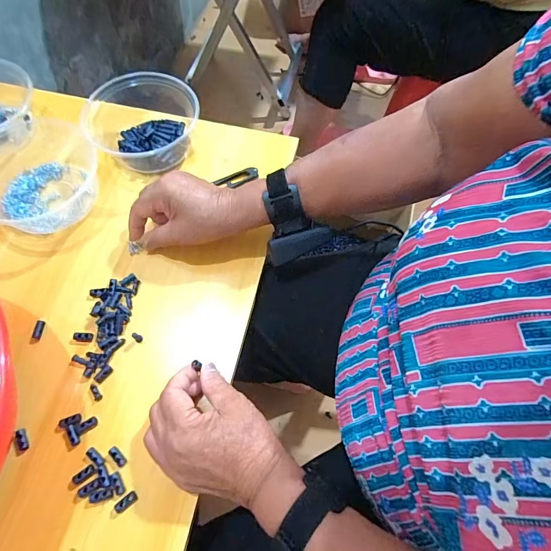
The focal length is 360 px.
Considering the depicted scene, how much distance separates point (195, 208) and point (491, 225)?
266mm

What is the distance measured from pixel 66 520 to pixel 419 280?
35.3cm

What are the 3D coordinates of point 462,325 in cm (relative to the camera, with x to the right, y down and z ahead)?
(10.2, 2.7, 19.7)

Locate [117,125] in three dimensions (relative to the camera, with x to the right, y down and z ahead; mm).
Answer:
(-210, -200, 480)

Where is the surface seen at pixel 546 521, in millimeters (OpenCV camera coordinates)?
(114, 104, 152)

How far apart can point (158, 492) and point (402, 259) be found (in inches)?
11.44

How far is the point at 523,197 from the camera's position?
0.643ft

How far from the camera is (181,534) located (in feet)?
1.02

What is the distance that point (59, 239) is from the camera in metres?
0.42

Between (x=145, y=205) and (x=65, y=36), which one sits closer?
(x=145, y=205)

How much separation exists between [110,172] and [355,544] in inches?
18.28

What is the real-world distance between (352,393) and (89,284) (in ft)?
0.99

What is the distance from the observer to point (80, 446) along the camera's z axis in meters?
0.33

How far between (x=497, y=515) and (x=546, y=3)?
90.2 cm

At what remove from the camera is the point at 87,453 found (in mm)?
328

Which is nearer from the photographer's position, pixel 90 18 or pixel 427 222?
pixel 427 222

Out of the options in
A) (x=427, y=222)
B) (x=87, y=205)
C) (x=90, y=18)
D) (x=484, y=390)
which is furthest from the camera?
(x=90, y=18)

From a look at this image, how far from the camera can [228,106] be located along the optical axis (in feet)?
4.02

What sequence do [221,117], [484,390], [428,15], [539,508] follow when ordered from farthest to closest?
1. [221,117]
2. [428,15]
3. [484,390]
4. [539,508]

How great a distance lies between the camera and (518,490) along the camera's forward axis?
6.44 inches

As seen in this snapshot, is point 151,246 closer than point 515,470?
No

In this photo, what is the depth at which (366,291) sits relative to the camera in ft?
1.15

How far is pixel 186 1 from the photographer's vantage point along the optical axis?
1225mm
